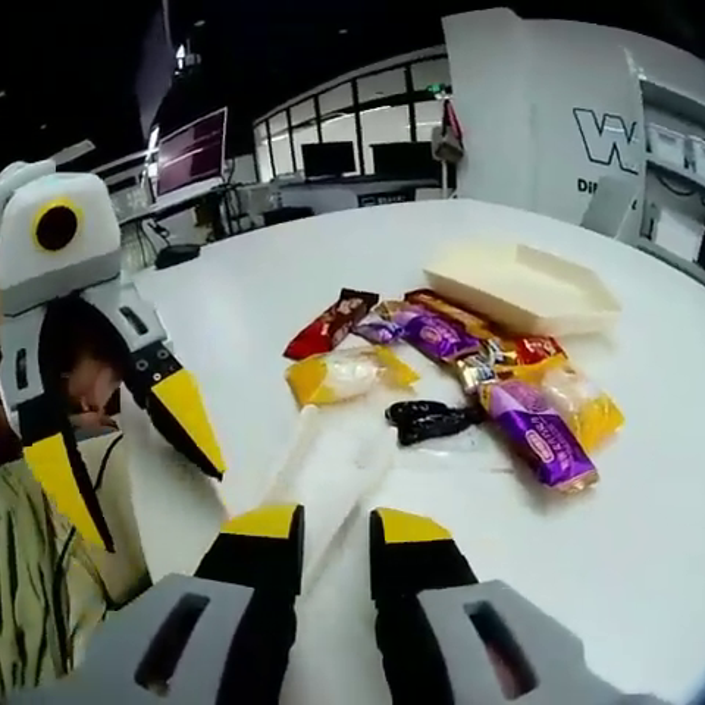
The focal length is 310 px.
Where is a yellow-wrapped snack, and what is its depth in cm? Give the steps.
Pixel: (338, 375)
Opposite edges: (291, 386), (402, 362)
Span in pixels = √((402 − 291)² + (386 − 362)²) = 114 px
Real span ≈ 7.2 cm
Depth = focal length × real span / span in pixels = 310 × 7.2 / 114 = 19.6 cm
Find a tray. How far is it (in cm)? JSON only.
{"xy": [535, 293], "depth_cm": 27.3}
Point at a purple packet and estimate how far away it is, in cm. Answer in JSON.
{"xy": [517, 407], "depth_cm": 13.7}
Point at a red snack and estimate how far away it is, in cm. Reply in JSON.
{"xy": [329, 329], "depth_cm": 22.7}
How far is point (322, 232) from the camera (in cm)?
55.6
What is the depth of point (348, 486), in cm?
13.5
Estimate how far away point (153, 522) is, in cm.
12.3
